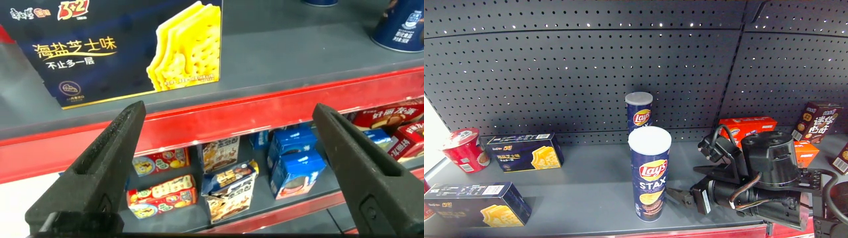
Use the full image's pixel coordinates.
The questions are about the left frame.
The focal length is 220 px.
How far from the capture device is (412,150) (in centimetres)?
59.9

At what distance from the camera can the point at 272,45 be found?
28.3 cm

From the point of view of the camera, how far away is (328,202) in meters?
0.591

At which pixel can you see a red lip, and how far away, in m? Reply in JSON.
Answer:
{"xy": [265, 105], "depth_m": 0.221}

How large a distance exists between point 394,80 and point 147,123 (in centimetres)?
26.6

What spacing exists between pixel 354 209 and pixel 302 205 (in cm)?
53.6

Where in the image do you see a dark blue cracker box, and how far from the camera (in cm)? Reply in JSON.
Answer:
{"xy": [119, 45], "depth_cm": 17.6}

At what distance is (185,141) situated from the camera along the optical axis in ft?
0.718

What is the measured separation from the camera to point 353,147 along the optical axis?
0.311ft

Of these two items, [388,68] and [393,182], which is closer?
[393,182]

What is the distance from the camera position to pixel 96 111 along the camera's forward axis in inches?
7.83

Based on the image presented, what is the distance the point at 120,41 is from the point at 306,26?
27.0cm

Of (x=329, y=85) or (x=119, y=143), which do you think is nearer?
(x=119, y=143)

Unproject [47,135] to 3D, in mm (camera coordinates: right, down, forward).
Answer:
(-142, 12, 184)

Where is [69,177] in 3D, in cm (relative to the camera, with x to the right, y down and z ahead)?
(-5.1, 2.0, 7.7)

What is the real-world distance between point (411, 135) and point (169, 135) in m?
0.679

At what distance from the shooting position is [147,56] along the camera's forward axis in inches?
7.43

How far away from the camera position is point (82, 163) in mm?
83
